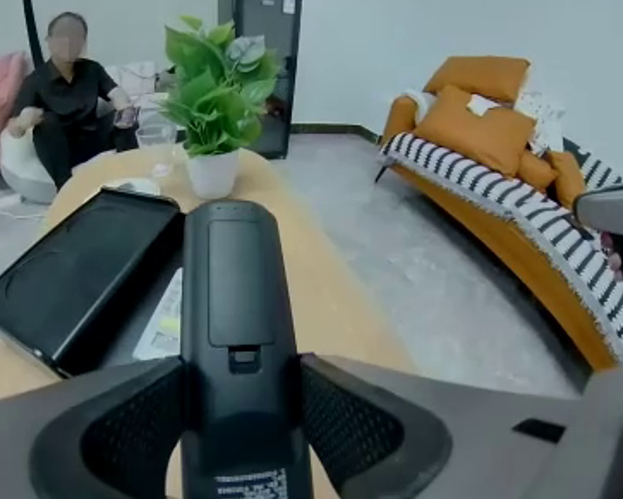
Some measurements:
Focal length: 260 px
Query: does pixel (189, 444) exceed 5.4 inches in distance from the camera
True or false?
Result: False.
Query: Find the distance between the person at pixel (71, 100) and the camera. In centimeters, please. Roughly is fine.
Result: About 73 centimeters.
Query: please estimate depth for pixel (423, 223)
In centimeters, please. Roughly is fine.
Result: About 144 centimeters.
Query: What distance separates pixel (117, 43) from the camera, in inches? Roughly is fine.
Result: About 46 inches.
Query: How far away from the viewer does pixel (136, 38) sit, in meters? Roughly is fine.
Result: About 1.20 meters.
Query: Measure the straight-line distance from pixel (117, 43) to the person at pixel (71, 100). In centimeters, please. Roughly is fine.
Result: About 92 centimeters.
